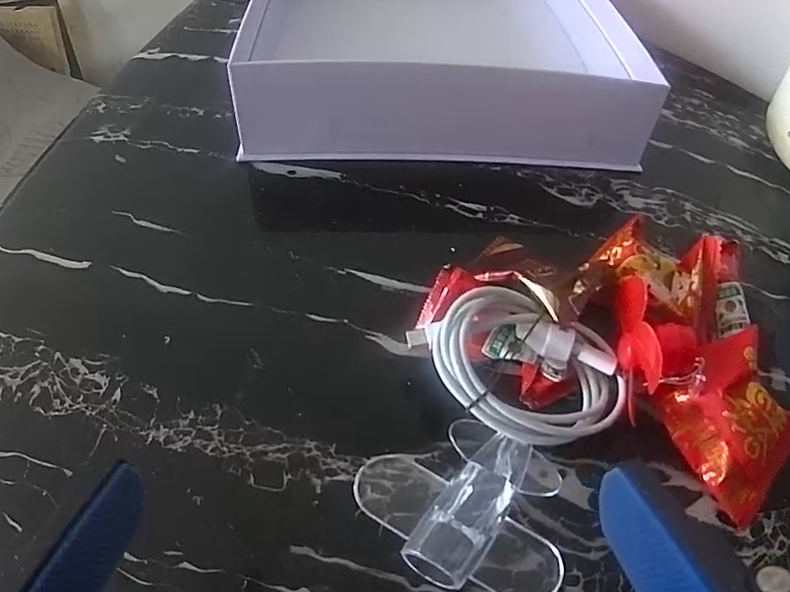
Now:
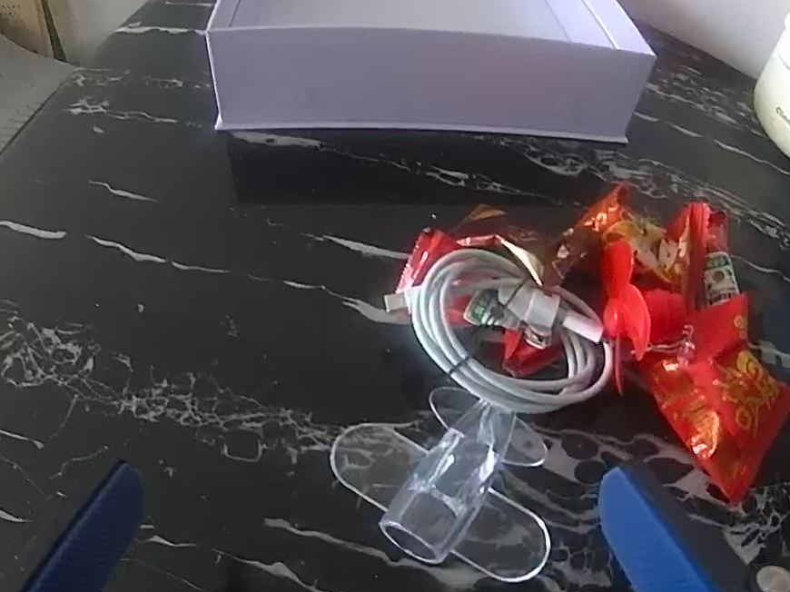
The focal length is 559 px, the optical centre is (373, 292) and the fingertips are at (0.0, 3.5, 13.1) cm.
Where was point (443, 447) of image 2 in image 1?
[463, 478]
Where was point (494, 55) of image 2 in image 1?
[512, 89]
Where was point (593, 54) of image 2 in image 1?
[610, 85]
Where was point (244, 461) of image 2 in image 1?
[270, 491]
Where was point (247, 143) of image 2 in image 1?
[268, 174]
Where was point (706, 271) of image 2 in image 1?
[717, 301]
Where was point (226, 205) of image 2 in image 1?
[248, 237]
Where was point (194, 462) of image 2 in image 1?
[221, 491]
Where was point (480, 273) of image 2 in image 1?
[499, 309]
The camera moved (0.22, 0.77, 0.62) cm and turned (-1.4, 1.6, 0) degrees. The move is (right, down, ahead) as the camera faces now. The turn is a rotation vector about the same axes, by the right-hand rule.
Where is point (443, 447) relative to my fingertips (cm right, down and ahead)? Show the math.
In image 1: (463, 478)
Lens distortion: too large to triangulate
Depth: about 16.2 cm
Right of the camera = (x - centre x) * depth / focal length = (443 - 373) * 16.2 / 559 = 2.0 cm
Down from the camera = (y - centre y) * depth / focal length = (447 - 292) * 16.2 / 559 = 4.5 cm
Offset = (right, down, depth) - fingertips = (2.0, 4.5, 16.2) - (0.0, 3.5, 13.1) = (2.0, 1.0, 3.1) cm
Would closing now pinch that exact spot? no
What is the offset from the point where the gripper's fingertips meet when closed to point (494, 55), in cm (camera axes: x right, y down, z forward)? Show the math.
In image 1: (512, 89)
Lens distortion: too large to triangulate
Depth: about 24.0 cm
Right of the camera: about 5.6 cm
Down from the camera: about -11.1 cm
Offset = (right, down, depth) - fingertips = (5.6, -11.1, 24.0) - (0.0, 3.5, 13.1) = (5.6, -14.6, 10.9) cm
Would closing now pinch that exact spot? no
